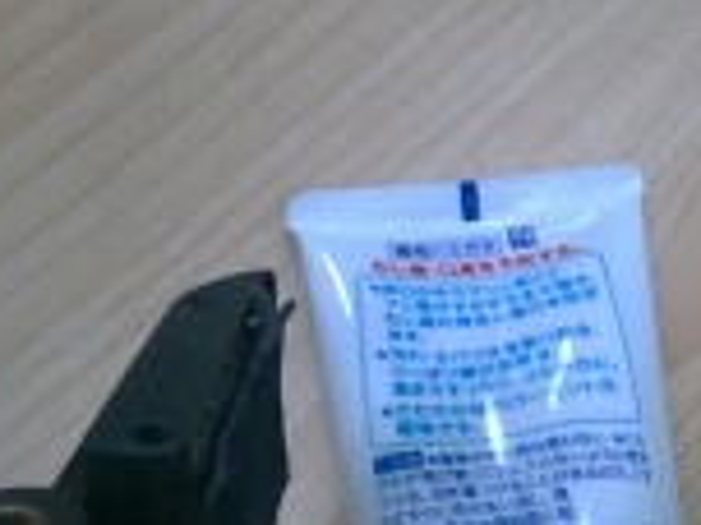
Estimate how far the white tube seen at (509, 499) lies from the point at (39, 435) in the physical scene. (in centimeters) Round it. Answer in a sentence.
The distance of the point at (39, 435) from the white tube seen at (509, 499) is about 8 centimetres.
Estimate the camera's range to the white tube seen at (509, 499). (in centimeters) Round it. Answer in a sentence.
The white tube seen at (509, 499) appears at a camera distance of 16 centimetres.
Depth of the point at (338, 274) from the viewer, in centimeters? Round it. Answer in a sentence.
Relative to the camera, the point at (338, 274) sits at a depth of 17 centimetres.
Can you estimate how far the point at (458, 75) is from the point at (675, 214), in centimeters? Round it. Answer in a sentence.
The actual distance between the point at (675, 214) and the point at (458, 75) is close to 5 centimetres.
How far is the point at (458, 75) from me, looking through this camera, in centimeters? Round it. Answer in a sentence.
The camera sees the point at (458, 75) at a depth of 19 centimetres.
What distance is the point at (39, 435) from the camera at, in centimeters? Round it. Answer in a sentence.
The camera's distance to the point at (39, 435) comes out to 17 centimetres.
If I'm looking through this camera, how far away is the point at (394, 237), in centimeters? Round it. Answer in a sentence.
From the look of it, the point at (394, 237) is 18 centimetres from the camera.
